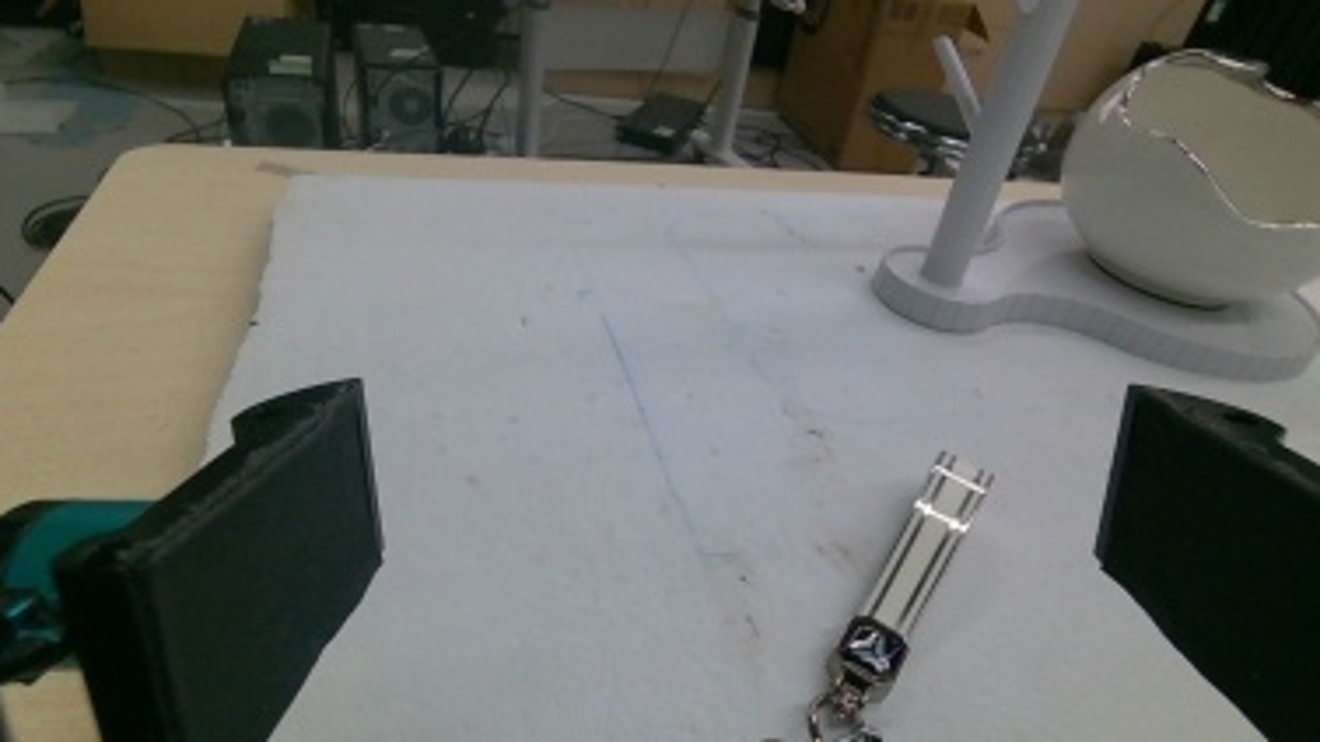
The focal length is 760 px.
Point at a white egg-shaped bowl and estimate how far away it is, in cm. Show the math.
Location: (1195, 222)
Opposite edges: (1113, 87), (1309, 283)
Size in the image = √((1309 − 1113)² + (283 − 87)²) = 277 px
True size ≈ 12.8 cm
Depth = focal length × true size ÷ size in the image = 760 × 12.8 ÷ 277 = 35.1 cm
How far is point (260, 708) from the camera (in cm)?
6.6
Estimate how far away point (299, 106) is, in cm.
134.4
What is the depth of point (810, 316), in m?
0.34
